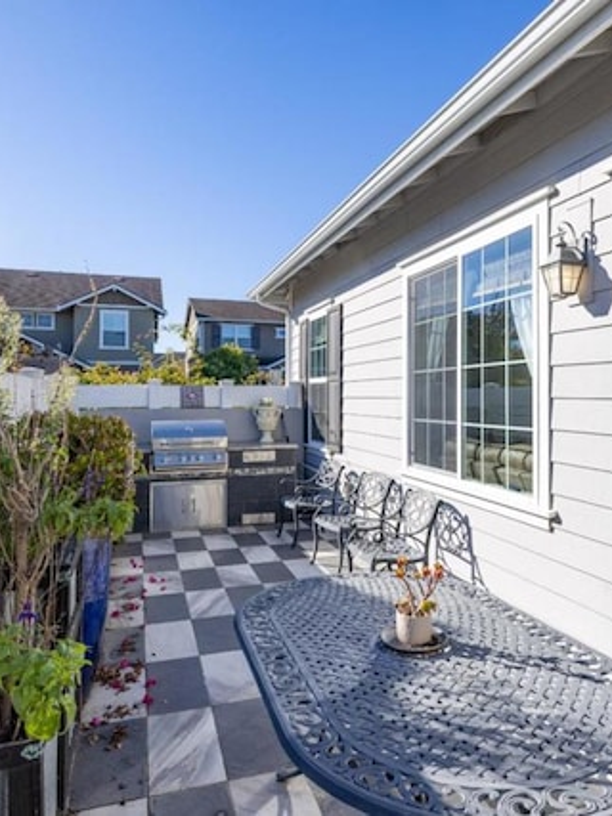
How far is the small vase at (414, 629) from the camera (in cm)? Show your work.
Edges: (394, 629), (434, 629)
Real size ≈ 13.6 cm
Apparent size = 434 − 394 = 40 px
Focal length ≈ 560 px
Depth = focal length × real size ÷ apparent size = 560 × 13.6 ÷ 40 = 190.4 cm
